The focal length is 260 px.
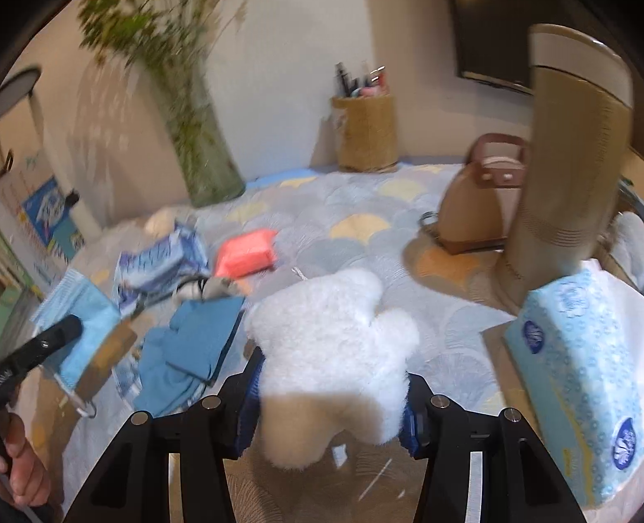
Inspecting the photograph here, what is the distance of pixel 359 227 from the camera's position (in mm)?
248

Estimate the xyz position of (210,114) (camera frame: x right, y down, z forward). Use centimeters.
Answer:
(-15.8, -21.6, 29.8)

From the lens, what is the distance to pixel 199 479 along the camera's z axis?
39mm

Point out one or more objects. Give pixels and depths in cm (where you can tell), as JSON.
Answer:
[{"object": "white fluffy mitt", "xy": [331, 324]}, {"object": "pink pack", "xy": [247, 252], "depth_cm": 21.1}, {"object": "tissue box", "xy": [579, 366]}]

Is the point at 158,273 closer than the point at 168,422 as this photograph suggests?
No

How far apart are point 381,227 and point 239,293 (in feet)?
0.472

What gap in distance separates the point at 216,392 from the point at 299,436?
95 mm

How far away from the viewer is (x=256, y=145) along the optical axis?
38.8 centimetres

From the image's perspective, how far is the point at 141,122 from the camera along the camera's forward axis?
0.320m

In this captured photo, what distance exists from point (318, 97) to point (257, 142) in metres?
0.124

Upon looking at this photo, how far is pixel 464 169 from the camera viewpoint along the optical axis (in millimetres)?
169

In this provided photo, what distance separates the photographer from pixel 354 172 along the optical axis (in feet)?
1.126

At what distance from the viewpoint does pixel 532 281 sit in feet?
0.413

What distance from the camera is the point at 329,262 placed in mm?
215

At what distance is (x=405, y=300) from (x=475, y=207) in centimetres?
9.7

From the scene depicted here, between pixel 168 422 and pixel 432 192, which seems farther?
pixel 432 192

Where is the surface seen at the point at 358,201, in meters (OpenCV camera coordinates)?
(0.041, -0.068, 0.283)

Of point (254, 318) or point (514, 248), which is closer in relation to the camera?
point (254, 318)
